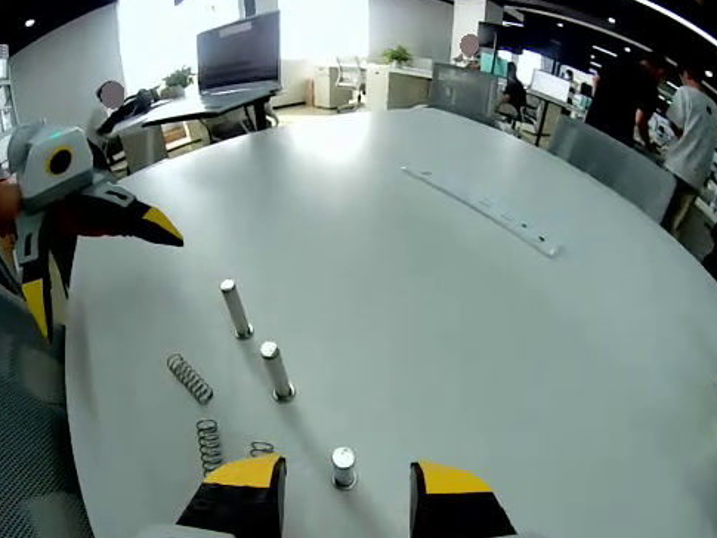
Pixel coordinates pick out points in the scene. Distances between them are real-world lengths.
Straight-line distance, the spot at <528, 478> to the spot at <130, 133>: 234.8 cm.
Straight-line distance, the spot at <98, 411> to the spot at <380, 308>: 28.0 cm.
Straight-line distance, the spot at <98, 439> to the spot at <374, 195>: 44.9 cm.
The distance from the camera to the spot at <380, 308> is 28.7 cm.
By my estimate, the spot at <393, 476> is 17.2 cm from the camera.
Along the camera's viewing axis, the spot at <98, 439> is 16.2 cm out.
The depth of the spot at <528, 478> is 16.6 cm.
